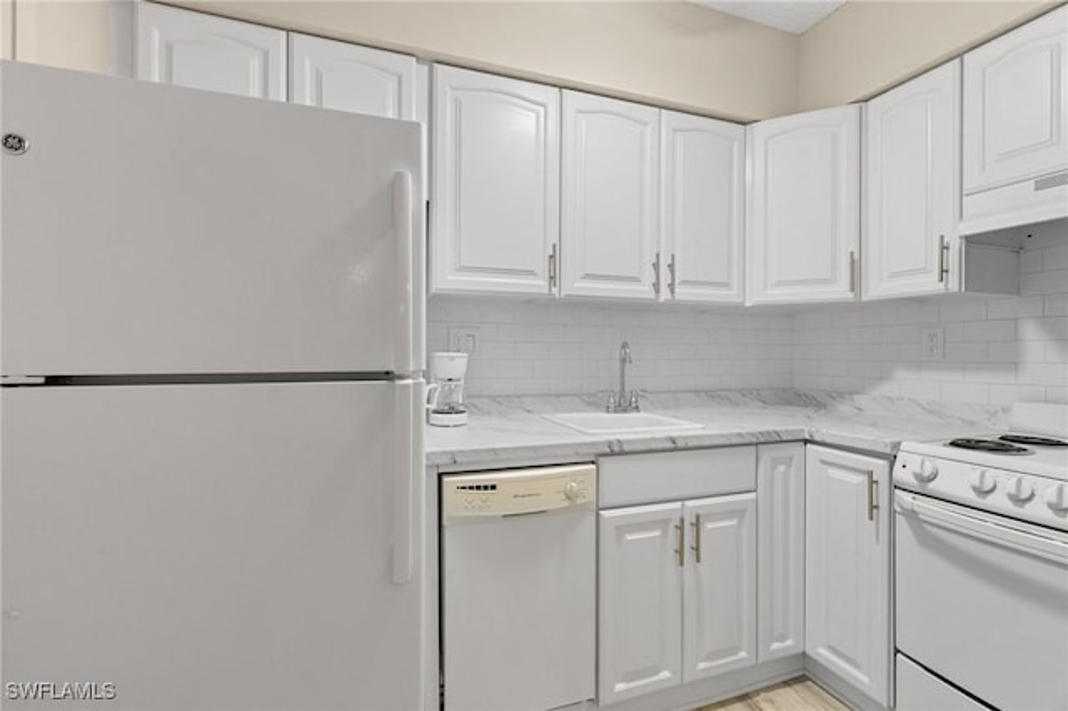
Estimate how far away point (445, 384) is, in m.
1.923
